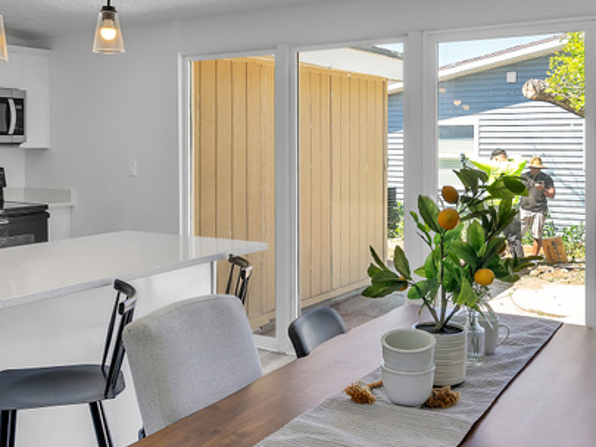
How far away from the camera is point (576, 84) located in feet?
11.7

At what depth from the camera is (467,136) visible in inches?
155

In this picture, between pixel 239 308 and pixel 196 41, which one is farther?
pixel 196 41

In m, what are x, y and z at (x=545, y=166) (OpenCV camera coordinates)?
(1.34, -0.31, 3.67)

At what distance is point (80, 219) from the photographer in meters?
5.60

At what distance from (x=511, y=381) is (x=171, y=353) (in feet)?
2.81

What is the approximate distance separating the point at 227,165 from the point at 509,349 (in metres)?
3.10

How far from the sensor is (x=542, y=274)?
3755mm

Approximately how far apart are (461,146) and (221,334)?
2.52m

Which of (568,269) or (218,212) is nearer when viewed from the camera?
(568,269)

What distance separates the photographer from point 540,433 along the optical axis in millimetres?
1466

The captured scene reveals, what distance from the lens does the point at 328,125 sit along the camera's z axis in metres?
4.53

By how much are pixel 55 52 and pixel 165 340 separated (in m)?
4.58

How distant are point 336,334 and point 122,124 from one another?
334cm

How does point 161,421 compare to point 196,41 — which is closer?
point 161,421

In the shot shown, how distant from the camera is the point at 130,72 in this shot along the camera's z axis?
5162 mm

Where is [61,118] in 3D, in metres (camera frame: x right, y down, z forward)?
(-1.91, -0.87, 5.62)

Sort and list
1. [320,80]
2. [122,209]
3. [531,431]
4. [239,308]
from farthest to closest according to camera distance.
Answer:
[122,209], [320,80], [239,308], [531,431]

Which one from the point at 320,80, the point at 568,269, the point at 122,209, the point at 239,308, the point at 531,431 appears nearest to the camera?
the point at 531,431

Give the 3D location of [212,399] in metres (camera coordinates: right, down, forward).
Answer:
(-0.21, 0.43, 1.76)

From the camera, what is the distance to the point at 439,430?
1466 mm

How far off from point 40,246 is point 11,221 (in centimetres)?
206

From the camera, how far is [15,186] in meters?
5.83
